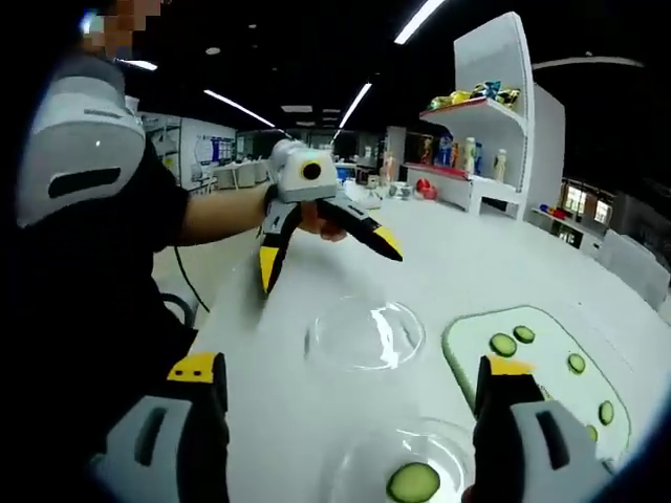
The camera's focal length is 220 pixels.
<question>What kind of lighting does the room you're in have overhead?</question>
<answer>Bright, long strip lights shine from a dark ceiling.</answer>
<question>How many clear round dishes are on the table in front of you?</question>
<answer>There are two clear round dishes.</answer>
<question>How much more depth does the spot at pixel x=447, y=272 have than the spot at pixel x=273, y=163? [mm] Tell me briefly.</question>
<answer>The spot at pixel x=447, y=272 is 73 mm farther back.</answer>
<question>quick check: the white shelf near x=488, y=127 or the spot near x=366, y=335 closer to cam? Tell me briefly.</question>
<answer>Should be the spot near x=366, y=335.</answer>
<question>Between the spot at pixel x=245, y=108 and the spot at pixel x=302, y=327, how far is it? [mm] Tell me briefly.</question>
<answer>About 6811 mm.</answer>
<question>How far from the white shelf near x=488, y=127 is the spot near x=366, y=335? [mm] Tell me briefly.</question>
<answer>1268 mm or so.</answer>
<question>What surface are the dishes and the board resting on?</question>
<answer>A white tabletop.</answer>
